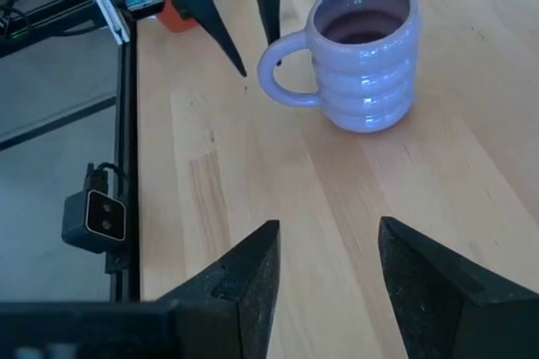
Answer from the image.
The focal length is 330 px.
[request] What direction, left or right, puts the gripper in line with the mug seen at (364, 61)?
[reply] Right
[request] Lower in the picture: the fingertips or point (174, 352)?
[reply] Point (174, 352)
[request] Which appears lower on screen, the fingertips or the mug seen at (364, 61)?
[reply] The fingertips
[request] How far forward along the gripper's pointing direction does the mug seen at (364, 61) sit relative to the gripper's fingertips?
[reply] 0.146 metres
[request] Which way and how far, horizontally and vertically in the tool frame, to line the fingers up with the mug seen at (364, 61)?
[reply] Right: 0.035 metres; up: 0.055 metres
